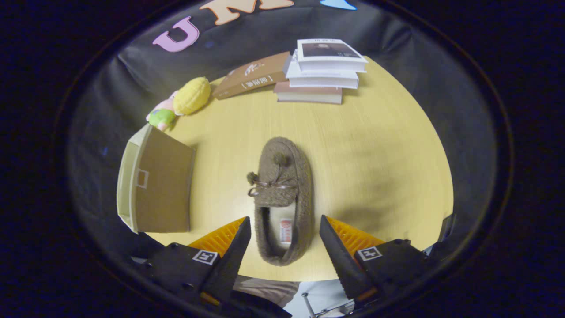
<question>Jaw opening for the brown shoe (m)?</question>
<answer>around 0.088 meters</answer>
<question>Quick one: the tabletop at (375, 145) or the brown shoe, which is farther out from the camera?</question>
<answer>the tabletop</answer>
